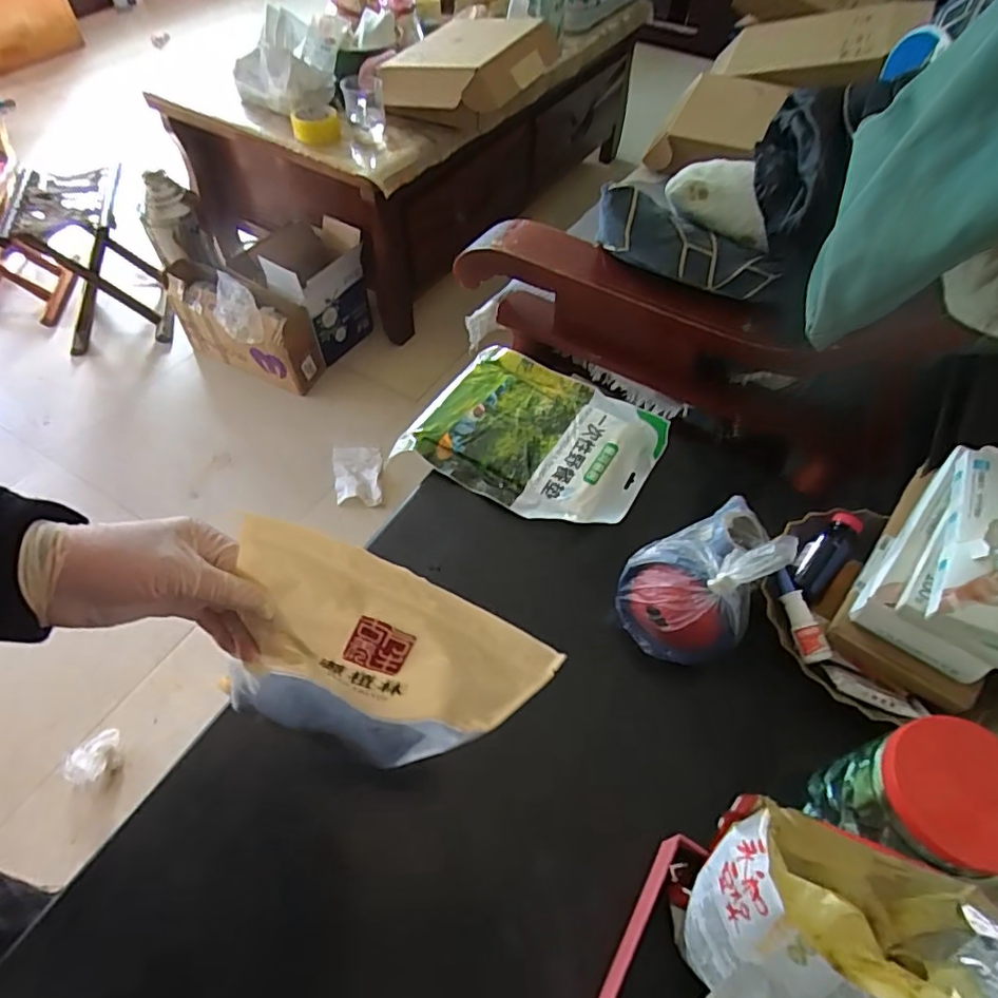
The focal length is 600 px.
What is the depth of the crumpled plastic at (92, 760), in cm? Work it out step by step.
Edge pixels: (62, 773), (120, 737)
Physical size ≈ 11.6 cm
Size in pixels = √((120 − 62)² + (773 − 737)²) = 68 px
Depth = focal length × physical size / size in pixels = 600 × 11.6 / 68 = 102.4 cm
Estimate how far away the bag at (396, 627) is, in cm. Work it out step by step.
Edge pixels: (237, 539), (559, 670)
Physical size ≈ 22.9 cm
Size in pixels = √((559 − 237)² + (670 − 539)²) = 348 px
Depth = focal length × physical size / size in pixels = 600 × 22.9 / 348 = 39.5 cm
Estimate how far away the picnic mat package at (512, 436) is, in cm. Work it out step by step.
Edge pixels: (437, 397), (642, 489)
Physical size ≈ 29.3 cm
Size in pixels = √((642 − 437)² + (489 − 397)²) = 225 px
Depth = focal length × physical size / size in pixels = 600 × 29.3 / 225 = 78.1 cm
